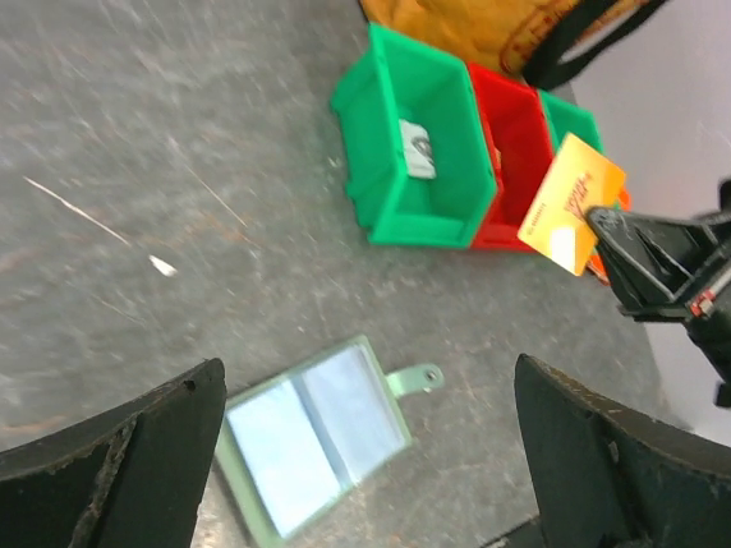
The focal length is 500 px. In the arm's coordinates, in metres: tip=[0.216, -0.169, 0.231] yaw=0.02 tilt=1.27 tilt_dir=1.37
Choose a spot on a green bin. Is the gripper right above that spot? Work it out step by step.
Green bin: pixel (407, 79)
Where the gripper would land: (166, 433)
Error right in the picture ≈ 0.167 m
Error up in the picture ≈ 0.342 m
Picture right, in the arm's axes = (cos(yaw), sin(yaw)) = (cos(0.02), sin(0.02)) = (1.000, 0.020)
Picture up, in the arm's axes = (-sin(yaw), cos(yaw)) = (-0.020, 1.000)
Move = error right × picture right + error up × picture up = 0.167 × (1.000, 0.020) + 0.342 × (-0.020, 1.000) = (0.160, 0.345) m
Goal = tip + move = (0.216, -0.169) + (0.160, 0.345) = (0.376, 0.176) m
Length of the move = √(0.160² + 0.345²) = 0.380 m
Lined up (within 0.02 m)? 0.380 ≥ 0.02, so no
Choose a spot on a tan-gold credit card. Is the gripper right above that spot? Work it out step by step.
Tan-gold credit card: pixel (582, 179)
Where the gripper would land: (166, 433)
Error right in the picture ≈ 0.207 m
Error up in the picture ≈ 0.169 m
Picture right, in the arm's axes = (cos(yaw), sin(yaw)) = (cos(0.02), sin(0.02)) = (1.000, 0.020)
Picture up, in the arm's axes = (-sin(yaw), cos(yaw)) = (-0.020, 1.000)
Move = error right × picture right + error up × picture up = 0.207 × (1.000, 0.020) + 0.169 × (-0.020, 1.000) = (0.204, 0.173) m
Goal = tip + move = (0.216, -0.169) + (0.204, 0.173) = (0.420, 0.004) m
Length of the move = √(0.204² + 0.173²) = 0.267 m
Lined up (within 0.02 m)? 0.267 ≥ 0.02, so no
